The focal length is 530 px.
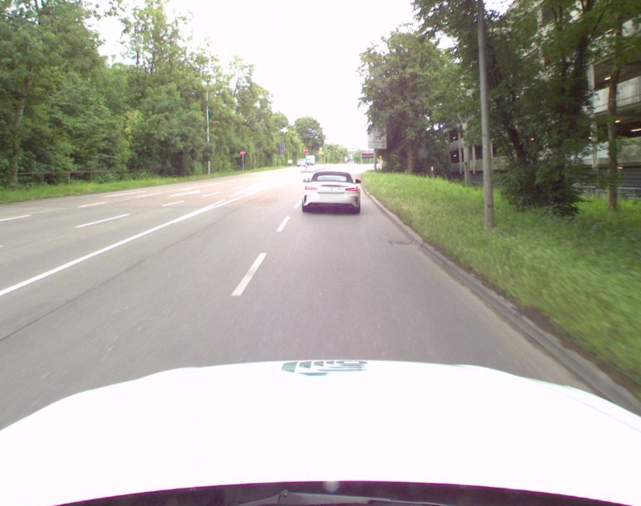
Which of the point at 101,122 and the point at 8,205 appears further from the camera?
the point at 101,122

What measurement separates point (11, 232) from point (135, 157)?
26143 millimetres

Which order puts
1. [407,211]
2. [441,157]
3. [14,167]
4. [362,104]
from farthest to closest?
[441,157] > [362,104] > [14,167] > [407,211]

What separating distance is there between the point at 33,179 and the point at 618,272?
2657cm

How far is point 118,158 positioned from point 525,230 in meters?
28.7

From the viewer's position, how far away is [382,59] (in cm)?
4605

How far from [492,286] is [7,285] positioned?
6087 mm

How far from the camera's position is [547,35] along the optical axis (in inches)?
597

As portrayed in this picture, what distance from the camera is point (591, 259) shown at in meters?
6.25

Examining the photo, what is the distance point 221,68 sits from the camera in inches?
2247

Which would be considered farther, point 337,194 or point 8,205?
point 8,205

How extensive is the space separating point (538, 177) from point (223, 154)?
50.6 meters

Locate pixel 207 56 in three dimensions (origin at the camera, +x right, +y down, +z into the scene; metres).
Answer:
(-11.76, -20.00, 52.01)

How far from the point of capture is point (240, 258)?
8.71 meters

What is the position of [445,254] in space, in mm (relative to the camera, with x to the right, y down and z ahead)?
(2007, -7, 8622)

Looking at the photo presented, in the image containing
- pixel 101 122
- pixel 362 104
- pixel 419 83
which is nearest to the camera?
pixel 101 122

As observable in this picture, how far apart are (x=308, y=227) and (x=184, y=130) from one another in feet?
102

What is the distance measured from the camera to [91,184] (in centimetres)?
2768

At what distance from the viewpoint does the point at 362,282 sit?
23.5 ft

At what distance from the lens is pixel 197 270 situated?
7.89 metres

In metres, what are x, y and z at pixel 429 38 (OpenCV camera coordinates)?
(2.87, -5.55, 13.19)

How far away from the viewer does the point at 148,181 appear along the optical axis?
35596mm

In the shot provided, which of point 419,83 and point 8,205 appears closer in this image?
point 8,205
